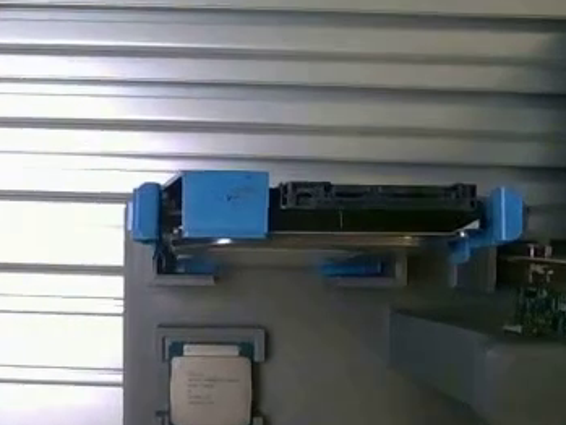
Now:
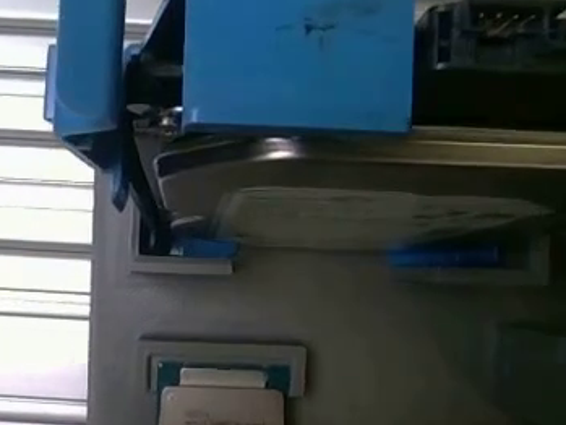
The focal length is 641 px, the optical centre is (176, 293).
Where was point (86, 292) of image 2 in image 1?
[122, 298]
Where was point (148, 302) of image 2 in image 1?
[162, 303]
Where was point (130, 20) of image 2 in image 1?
[145, 118]
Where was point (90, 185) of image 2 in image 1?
[121, 226]
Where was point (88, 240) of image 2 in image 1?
[122, 264]
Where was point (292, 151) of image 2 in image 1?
[227, 240]
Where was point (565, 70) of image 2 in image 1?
[330, 208]
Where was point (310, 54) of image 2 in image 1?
[229, 209]
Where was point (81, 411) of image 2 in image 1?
[119, 377]
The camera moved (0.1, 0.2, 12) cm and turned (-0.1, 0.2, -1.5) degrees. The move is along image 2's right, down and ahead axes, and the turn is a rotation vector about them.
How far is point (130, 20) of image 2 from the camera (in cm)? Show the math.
Match in image 1: (145, 118)
Lens distortion: small
With the camera's turn undone = (145, 118) rotated by (0.1, -0.2, 1.5) degrees = (147, 116)
Shift in y = 116 - 20 = 96 px
Pixels from centre = 116 - 293 = -177 px
Depth = (focal length * move down - pixels from centre * move ahead) / shift = (641 * 0.2 - (-177) * 12) / 96 = (128.2 - (-2124)) / 96 = 2252.2 / 96 = 23.5 cm
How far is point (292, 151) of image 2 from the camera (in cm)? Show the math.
Match in image 1: (227, 240)
Lens distortion: small
With the camera's turn undone = (227, 240) rotated by (0.1, -0.2, 1.5) degrees = (226, 240)
Shift in y = 240 - 151 = 89 px
Pixels from centre = 240 - 293 = -53 px
Depth = (focal length * move down - pixels from centre * move ahead) / shift = (641 * 0.2 - (-53) * 12) / 89 = (128.2 - (-636)) / 89 = 764.2 / 89 = 8.6 cm
